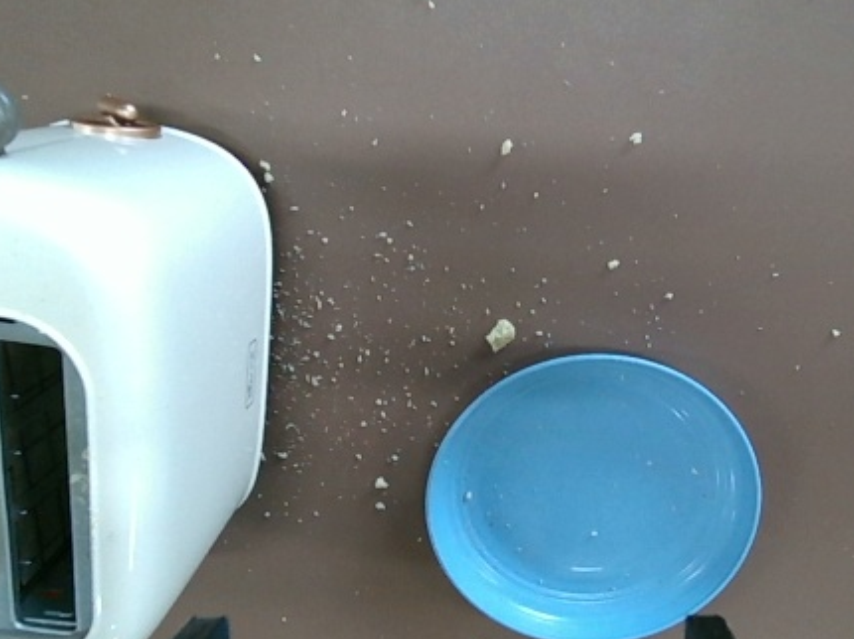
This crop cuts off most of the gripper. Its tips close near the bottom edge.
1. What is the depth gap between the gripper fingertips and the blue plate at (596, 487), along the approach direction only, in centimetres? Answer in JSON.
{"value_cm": 30.4}
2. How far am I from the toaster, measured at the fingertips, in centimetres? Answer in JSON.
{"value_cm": 19.3}
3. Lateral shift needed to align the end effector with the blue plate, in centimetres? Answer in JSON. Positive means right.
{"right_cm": 6.4}
